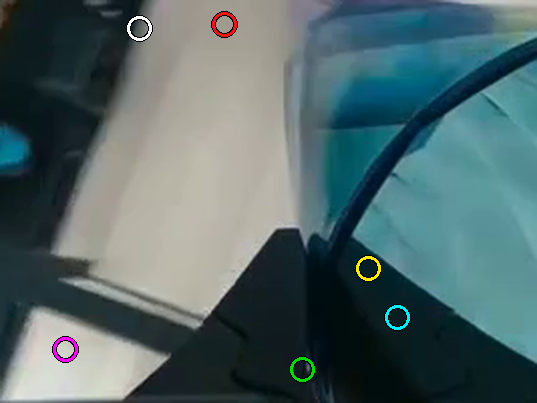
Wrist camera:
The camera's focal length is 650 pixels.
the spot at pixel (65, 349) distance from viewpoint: 39.3 centimeters.
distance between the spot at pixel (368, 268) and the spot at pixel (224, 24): 31.0 centimeters.
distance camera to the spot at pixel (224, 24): 37.7 centimeters.
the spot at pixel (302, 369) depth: 6.5 centimeters.
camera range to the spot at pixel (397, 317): 7.6 centimeters.
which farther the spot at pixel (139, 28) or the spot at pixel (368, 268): The spot at pixel (139, 28).
